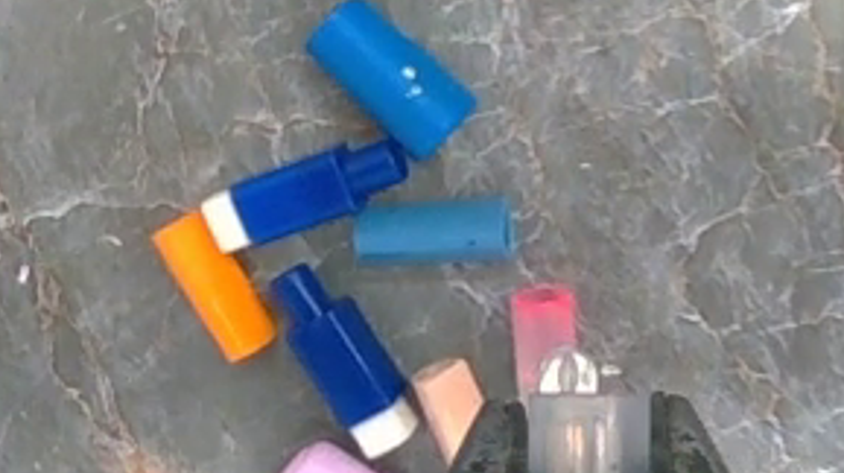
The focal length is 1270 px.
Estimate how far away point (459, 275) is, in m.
0.257
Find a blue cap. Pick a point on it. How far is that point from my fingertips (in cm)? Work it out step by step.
Where the fingertips would meet: at (595, 422), depth ≈ 14.9 cm
Blue cap: at (372, 56), depth ≈ 23.5 cm
Ahead = object depth − fingertip depth = 23.5 − 14.9 = 8.6 cm
Right of the fingertips ≈ -4.3 cm
Down from the fingertips ≈ -5.7 cm
Total distance = √(ahead² + right² + down²) = √(8.6² + (-4.3)² + (-5.7)²) = 11.2 cm
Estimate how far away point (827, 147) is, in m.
0.246
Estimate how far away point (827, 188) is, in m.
0.248
